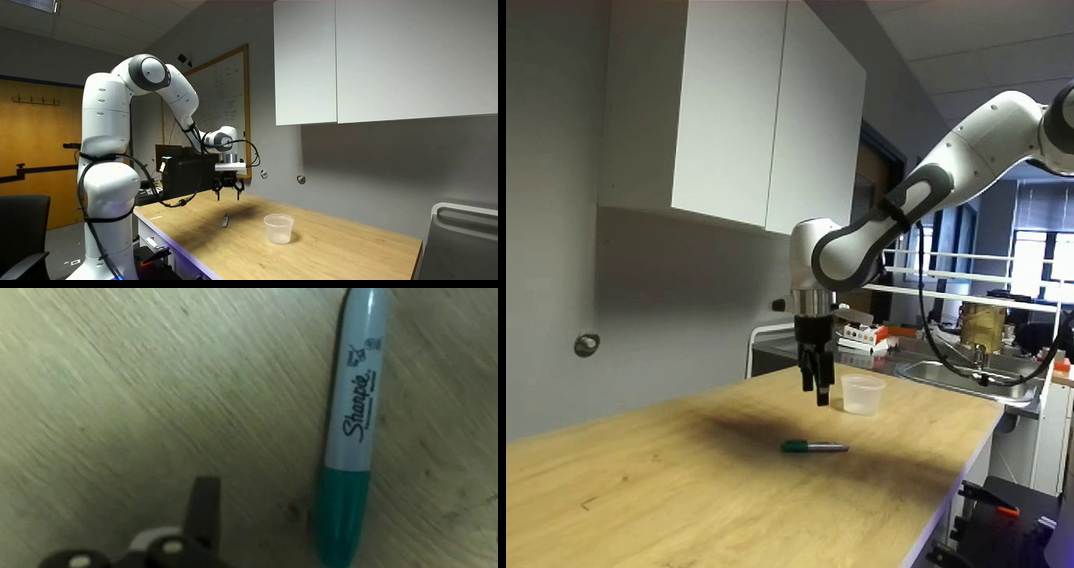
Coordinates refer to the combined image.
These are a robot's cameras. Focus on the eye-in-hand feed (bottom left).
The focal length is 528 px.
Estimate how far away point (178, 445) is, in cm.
25.1
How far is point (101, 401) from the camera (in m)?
0.25
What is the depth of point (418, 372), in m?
0.25
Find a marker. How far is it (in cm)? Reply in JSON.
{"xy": [351, 422], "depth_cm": 23.7}
